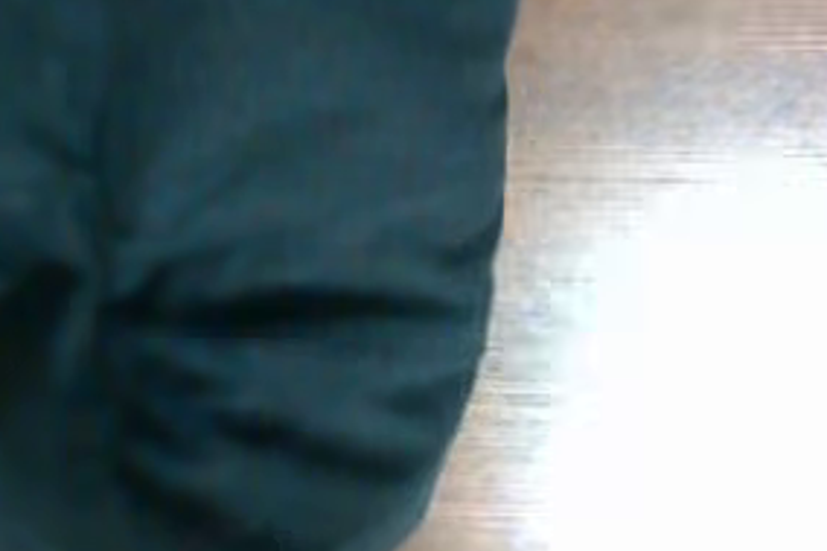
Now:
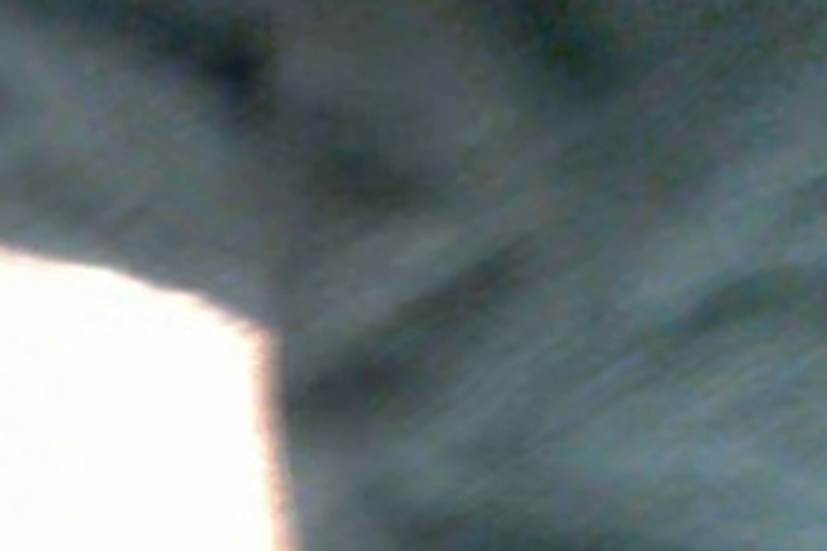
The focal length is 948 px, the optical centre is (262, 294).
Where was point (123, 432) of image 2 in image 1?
out of view
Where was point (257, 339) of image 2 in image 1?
out of view
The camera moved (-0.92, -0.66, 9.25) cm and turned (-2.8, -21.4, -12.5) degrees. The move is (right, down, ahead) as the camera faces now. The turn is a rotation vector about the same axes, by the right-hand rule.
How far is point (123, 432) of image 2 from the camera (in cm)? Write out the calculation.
Same point in image 1: out of view, so can't triangulate
Depth: about 23.9 cm
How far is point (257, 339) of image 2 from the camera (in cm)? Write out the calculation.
Same point in image 1: out of view, so can't triangulate
Depth: about 19.8 cm
